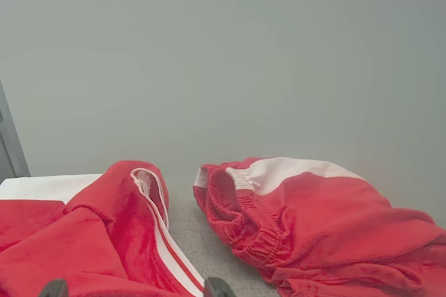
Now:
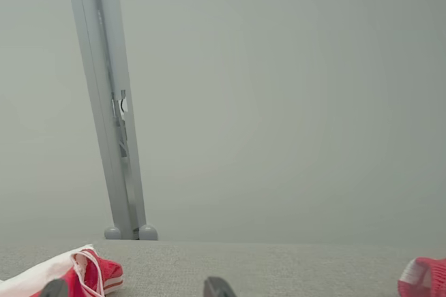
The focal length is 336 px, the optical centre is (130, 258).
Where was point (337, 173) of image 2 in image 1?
[190, 119]
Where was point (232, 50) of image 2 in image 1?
[81, 4]
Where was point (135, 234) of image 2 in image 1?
hidden
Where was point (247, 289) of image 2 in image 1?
hidden
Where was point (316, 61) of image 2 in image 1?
[157, 15]
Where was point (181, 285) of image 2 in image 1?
hidden
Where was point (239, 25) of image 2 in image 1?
out of view
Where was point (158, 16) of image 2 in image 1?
out of view
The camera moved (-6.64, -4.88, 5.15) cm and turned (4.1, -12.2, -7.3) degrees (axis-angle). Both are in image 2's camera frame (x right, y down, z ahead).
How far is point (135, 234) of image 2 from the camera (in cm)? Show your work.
In image 1: hidden, so can't triangulate
Depth: about 70.4 cm
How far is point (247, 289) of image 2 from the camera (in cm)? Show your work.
In image 1: hidden, so can't triangulate
Depth: about 29.0 cm
